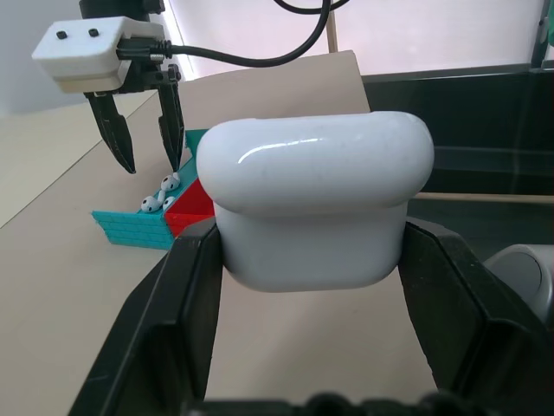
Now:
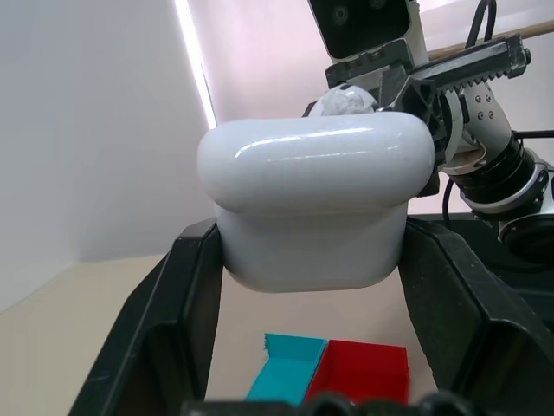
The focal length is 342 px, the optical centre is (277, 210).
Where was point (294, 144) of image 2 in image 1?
moved
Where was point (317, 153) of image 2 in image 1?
moved
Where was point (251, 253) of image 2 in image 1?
moved
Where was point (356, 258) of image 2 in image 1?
moved
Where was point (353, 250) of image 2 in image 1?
moved
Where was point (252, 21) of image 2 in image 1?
out of view
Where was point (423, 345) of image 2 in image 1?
on the gripper
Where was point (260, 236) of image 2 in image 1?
moved
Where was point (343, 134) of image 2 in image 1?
moved
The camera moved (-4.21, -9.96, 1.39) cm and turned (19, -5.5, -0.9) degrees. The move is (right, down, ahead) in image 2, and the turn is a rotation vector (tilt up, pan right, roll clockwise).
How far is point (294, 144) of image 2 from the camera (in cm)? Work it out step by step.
Same point in image 1: it moved, so can't triangulate
Depth ~ 7.2 cm
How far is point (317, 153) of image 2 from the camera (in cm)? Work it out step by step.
Same point in image 1: it moved, so can't triangulate
Depth ~ 7.1 cm
